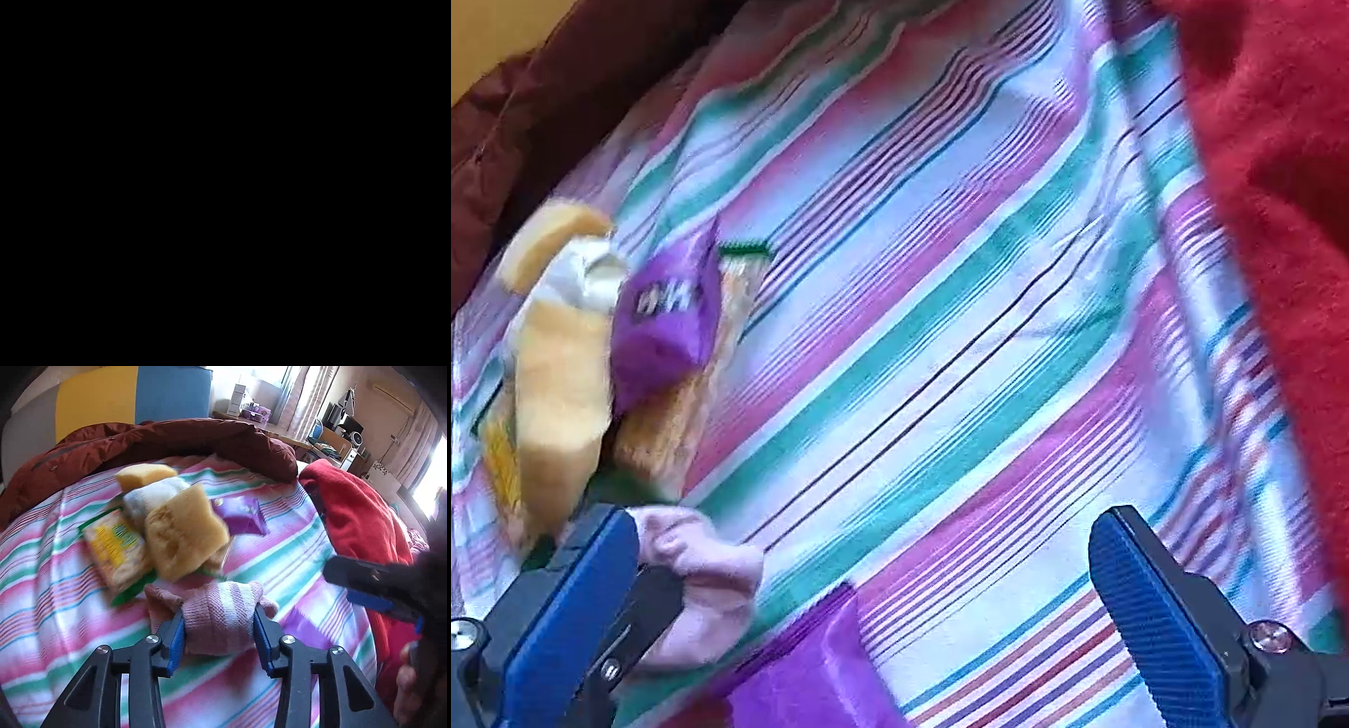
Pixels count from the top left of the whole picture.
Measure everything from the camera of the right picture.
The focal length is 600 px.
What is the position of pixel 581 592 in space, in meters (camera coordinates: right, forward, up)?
(-0.051, 0.084, -0.039)

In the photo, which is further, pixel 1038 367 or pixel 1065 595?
pixel 1038 367

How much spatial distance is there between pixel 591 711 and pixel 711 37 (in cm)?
37.9

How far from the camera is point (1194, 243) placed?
152mm

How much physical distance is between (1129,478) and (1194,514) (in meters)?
0.022

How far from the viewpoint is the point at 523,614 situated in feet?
0.232

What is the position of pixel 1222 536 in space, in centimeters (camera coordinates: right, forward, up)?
(7.7, 12.4, -4.1)

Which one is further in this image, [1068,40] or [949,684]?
[1068,40]

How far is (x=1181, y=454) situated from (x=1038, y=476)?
3.9 centimetres

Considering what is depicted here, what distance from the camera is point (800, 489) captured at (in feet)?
0.622

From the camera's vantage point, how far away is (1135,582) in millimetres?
92

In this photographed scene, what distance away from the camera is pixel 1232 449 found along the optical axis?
0.126 m

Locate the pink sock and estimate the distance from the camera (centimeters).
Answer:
(697, 582), 16.2 centimeters

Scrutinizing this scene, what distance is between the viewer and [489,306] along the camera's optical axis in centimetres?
33.3

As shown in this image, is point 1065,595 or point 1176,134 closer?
point 1065,595

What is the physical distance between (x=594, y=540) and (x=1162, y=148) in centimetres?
19.0

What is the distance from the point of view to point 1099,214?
0.173 m

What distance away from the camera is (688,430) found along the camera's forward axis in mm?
207
